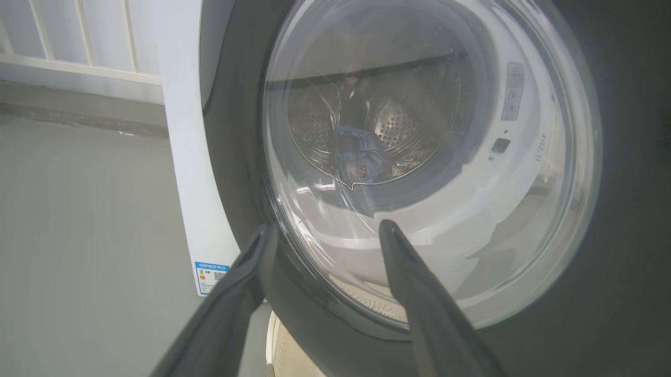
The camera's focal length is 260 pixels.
<question>Along the viewing direction, how far away is the spot at pixel <480, 153>? Measure in m.</question>
<answer>0.403m.</answer>
<question>What's the distance to the spot at pixel <172, 209> from the camera position? Measure in m.</question>
<answer>0.756m, roughly.</answer>
<question>Which is closest to the camera between the spot at pixel <189, 181> and the spot at pixel <474, 42>?</question>
<answer>Should be the spot at pixel <474, 42>.</answer>
<question>depth from camera for the spot at pixel <472, 120>
Measure in m.</question>
<answer>It's 0.378m away.</answer>
<question>What is the distance between the camera and the spot at pixel <529, 129>? Measure in m.</question>
<answer>The depth is 0.366m.</answer>
